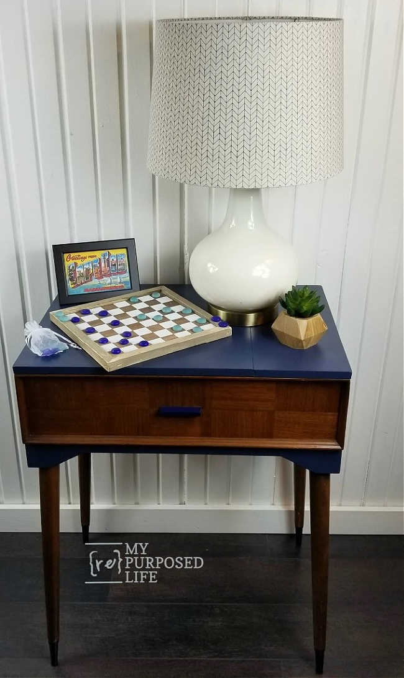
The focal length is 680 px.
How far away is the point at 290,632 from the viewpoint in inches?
64.5

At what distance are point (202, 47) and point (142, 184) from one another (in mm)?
486

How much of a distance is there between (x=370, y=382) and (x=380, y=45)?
32.2 inches

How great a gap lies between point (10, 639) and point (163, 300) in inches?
35.2

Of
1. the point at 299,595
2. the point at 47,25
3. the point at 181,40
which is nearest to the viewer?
the point at 181,40

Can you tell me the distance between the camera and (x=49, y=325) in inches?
56.7

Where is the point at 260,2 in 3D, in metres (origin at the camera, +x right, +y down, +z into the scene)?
(0.12, -0.71, 1.43)

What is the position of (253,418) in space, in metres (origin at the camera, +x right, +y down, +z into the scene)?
(0.10, 0.16, 1.34)

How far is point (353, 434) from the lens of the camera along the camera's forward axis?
1.83 meters

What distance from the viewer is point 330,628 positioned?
1653 millimetres

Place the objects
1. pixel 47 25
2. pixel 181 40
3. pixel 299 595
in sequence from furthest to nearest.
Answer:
pixel 299 595 > pixel 47 25 > pixel 181 40

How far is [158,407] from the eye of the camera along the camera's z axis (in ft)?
4.39

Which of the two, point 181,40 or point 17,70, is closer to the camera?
point 181,40

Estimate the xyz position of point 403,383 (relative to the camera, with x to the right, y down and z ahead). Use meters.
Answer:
(0.53, 0.12, 1.78)

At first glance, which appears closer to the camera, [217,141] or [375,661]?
[217,141]

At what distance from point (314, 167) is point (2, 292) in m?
0.87

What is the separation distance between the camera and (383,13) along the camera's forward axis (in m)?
1.43

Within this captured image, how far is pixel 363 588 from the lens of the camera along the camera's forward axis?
176cm

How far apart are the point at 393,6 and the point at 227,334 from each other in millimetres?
778

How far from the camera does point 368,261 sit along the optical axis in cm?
166

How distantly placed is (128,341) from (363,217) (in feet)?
2.17

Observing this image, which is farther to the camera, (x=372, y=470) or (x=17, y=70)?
(x=372, y=470)

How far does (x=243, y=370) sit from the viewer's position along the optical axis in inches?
50.3
